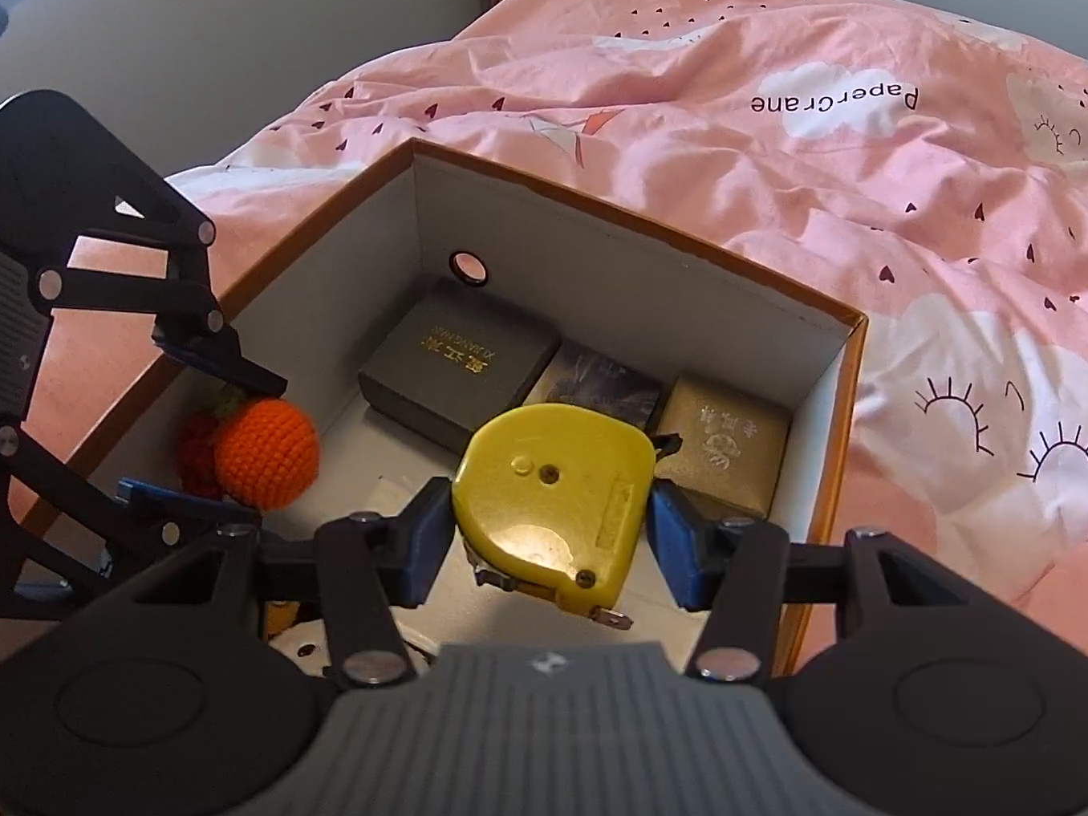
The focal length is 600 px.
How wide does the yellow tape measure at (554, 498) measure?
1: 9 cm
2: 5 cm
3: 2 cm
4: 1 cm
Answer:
2
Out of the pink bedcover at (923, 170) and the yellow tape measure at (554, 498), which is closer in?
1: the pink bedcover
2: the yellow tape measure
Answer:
2
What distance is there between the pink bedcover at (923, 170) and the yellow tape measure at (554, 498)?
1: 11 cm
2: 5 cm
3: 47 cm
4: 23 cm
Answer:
3
